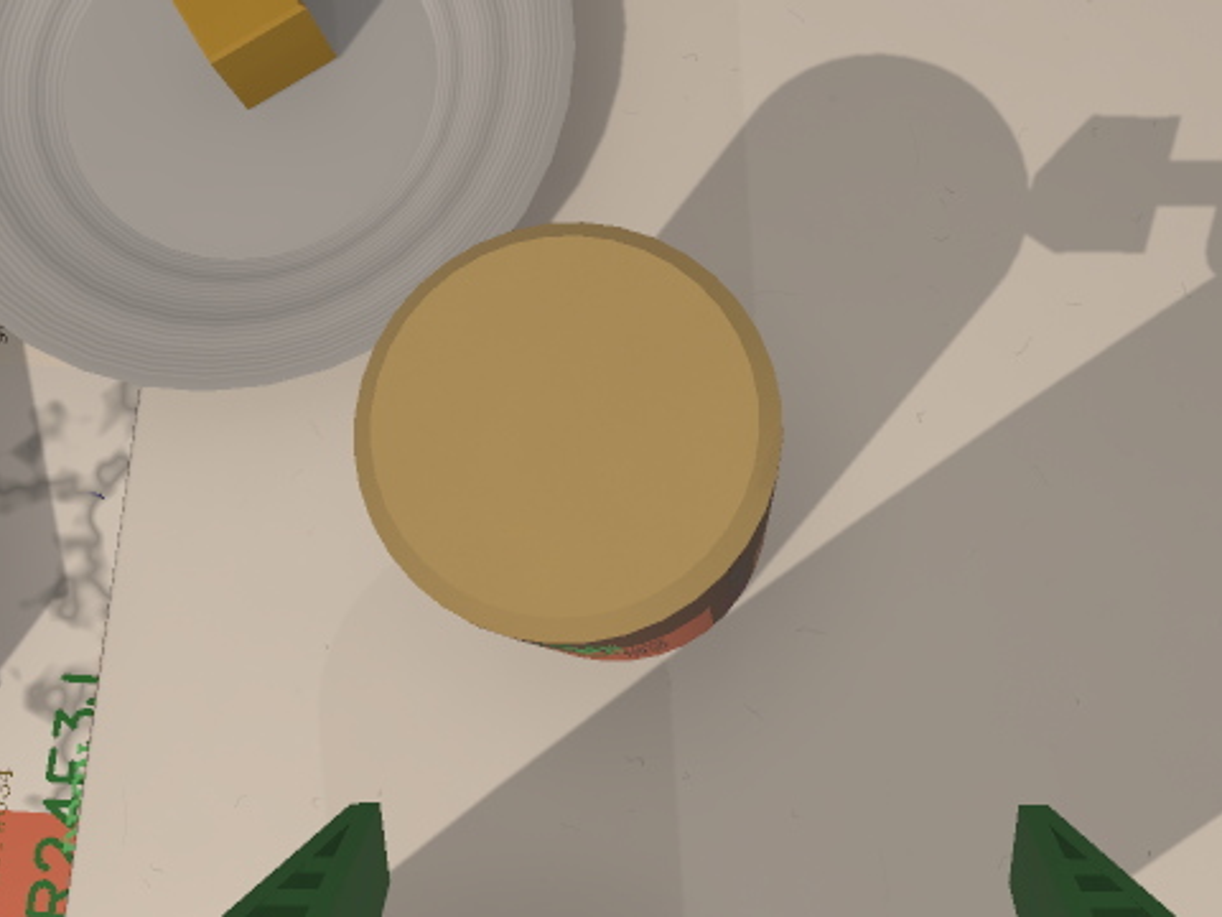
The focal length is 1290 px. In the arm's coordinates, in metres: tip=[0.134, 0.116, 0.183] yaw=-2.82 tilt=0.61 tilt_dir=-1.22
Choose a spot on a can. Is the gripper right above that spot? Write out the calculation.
Can: pixel (574, 441)
Going straight down, the gripper lands at: (716, 762)
Gap right in the picture ≈ -0.023 m
Gap up in the picture ≈ 0.057 m
Picture right, in the arm's axes = (cos(yaw), sin(yaw)) = (cos(-2.82), sin(-2.82)) = (-0.949, -0.316)
Picture up, in the arm's axes = (-sin(yaw), cos(yaw)) = (0.316, -0.949)
Move = gap right × picture right + gap up × picture up = -0.023 × (-0.949, -0.316) + 0.057 × (0.316, -0.949) = (0.040, -0.047) m
Target = tip + move = (0.134, 0.116) + (0.040, -0.047) = (0.174, 0.069) m
Length of the move = √(0.040² + (-0.047)²) = 0.062 m
Lined up (within 0.02 m)? 0.062 ≥ 0.02, so no
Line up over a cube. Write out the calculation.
Cube: pixel (258, 44)
Going straight down, the gripper lands at: (716, 762)
Gap right in the picture ≈ -0.113 m
Gap up in the picture ≈ 0.176 m
Picture right, in the arm's axes = (cos(yaw), sin(yaw)) = (cos(-2.82), sin(-2.82)) = (-0.949, -0.316)
Picture up, in the arm's axes = (-sin(yaw), cos(yaw)) = (0.316, -0.949)
Move = gap right × picture right + gap up × picture up = -0.113 × (-0.949, -0.316) + 0.176 × (0.316, -0.949) = (0.163, -0.131) m
Target = tip + move = (0.134, 0.116) + (0.163, -0.131) = (0.297, -0.015) m
Length of the move = √(0.163² + (-0.131)²) = 0.209 m
Lined up before moving (within 0.02 m)? 0.209 ≥ 0.02, so no
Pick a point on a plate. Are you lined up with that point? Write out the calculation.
Plate: pixel (207, 192)
Going straight down, the gripper lands at: (716, 762)
Gap right in the picture ≈ -0.134 m
Gap up in the picture ≈ 0.147 m
Picture right, in the arm's axes = (cos(yaw), sin(yaw)) = (cos(-2.82), sin(-2.82)) = (-0.949, -0.316)
Picture up, in the arm's axes = (-sin(yaw), cos(yaw)) = (0.316, -0.949)
Move = gap right × picture right + gap up × picture up = -0.134 × (-0.949, -0.316) + 0.147 × (0.316, -0.949) = (0.174, -0.097) m
Target = tip + move = (0.134, 0.116) + (0.174, -0.097) = (0.308, 0.019) m
Length of the move = √(0.174² + (-0.097)²) = 0.199 m
Lined up (within 0.02 m)? 0.199 ≥ 0.02, so no
